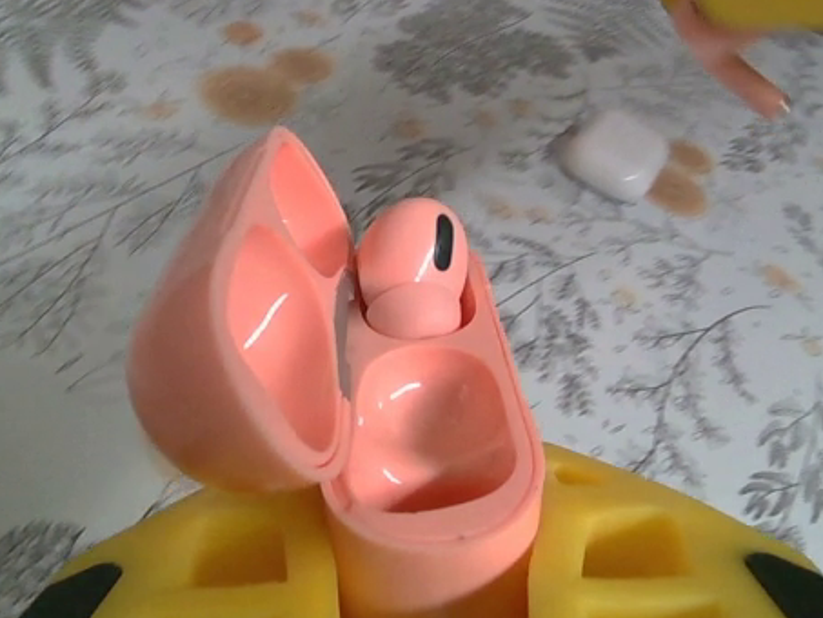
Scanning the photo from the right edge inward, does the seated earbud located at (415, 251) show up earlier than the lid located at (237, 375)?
yes
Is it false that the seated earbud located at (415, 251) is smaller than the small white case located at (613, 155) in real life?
no
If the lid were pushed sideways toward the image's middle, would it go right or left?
right
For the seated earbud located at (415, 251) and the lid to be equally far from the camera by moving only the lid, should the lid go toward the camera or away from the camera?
away from the camera
